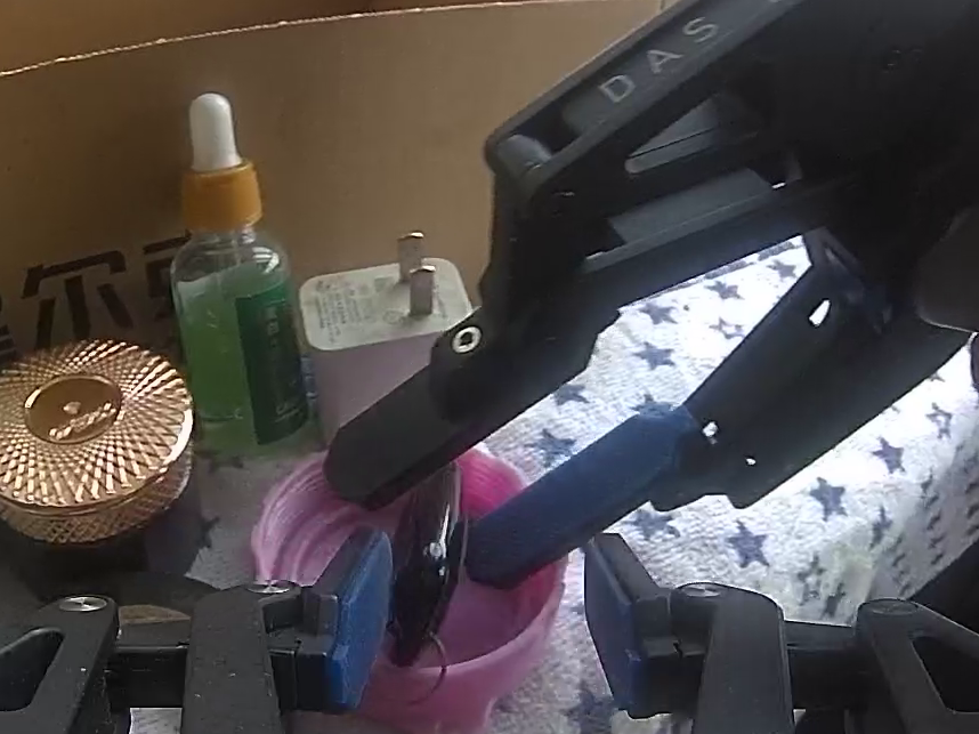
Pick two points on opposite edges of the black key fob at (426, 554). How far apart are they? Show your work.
Real size ≈ 3.3 cm
Edge pixels: (422, 653), (431, 476)
Apparent size = √((431 - 422)² + (653 - 476)²) = 177 px
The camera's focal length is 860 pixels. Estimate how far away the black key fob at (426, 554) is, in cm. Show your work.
Distance from the camera = focal length × real size / apparent size = 860 × 3.3 / 177 = 16.0 cm
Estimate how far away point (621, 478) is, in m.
0.156
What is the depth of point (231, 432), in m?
0.209
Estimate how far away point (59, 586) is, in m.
0.164
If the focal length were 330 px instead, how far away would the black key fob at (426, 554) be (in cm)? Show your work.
Distance from the camera = focal length × real size / apparent size = 330 × 3.3 / 177 = 6.2 cm
